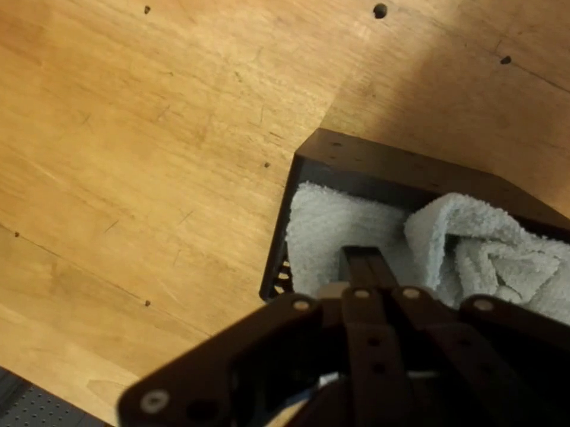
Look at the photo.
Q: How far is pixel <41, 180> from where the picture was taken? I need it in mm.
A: Around 372 millimetres.
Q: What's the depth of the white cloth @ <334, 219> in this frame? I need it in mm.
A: It's about 192 millimetres away.
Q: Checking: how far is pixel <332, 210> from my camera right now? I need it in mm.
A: Looks like 192 millimetres.
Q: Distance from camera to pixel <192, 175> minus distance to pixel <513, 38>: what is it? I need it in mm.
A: Something like 62 millimetres.
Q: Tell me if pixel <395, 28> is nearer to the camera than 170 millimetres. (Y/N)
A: N
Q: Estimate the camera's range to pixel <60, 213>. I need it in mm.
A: 379 millimetres.
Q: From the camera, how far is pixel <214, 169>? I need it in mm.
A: Close to 345 millimetres.
